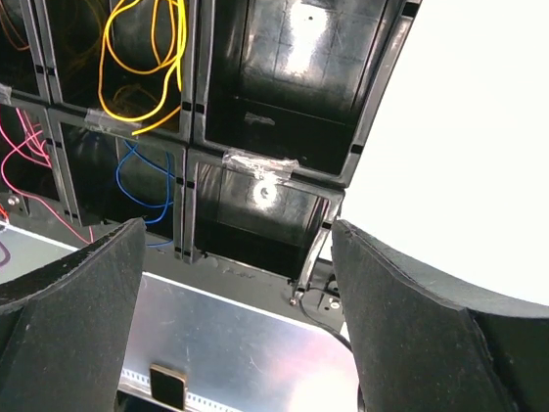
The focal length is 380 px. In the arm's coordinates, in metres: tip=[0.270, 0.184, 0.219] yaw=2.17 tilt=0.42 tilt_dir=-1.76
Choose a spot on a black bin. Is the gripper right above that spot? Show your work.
Black bin: at (306, 21)
Going straight down, the gripper lands at: (314, 67)
Gap right in the picture: about -0.010 m
Gap up in the picture: about 0.036 m
Picture right, in the arm's axes = (cos(yaw), sin(yaw)) = (cos(2.17), sin(2.17)) = (-0.564, 0.826)
Picture up, in the arm's axes = (-sin(yaw), cos(yaw)) = (-0.826, -0.564)
Move = gap right * picture right + gap up * picture up = -0.010 * (-0.564, 0.826) + 0.036 * (-0.826, -0.564) = (-0.024, -0.029) m
Target = tip + move = (0.270, 0.184) + (-0.024, -0.029) = (0.246, 0.155) m
Distance to move = sqrt((-0.024)^2 + (-0.029)^2) = 0.038 m
Lined up (within 0.02 m)? 0.038 >= 0.02, so no
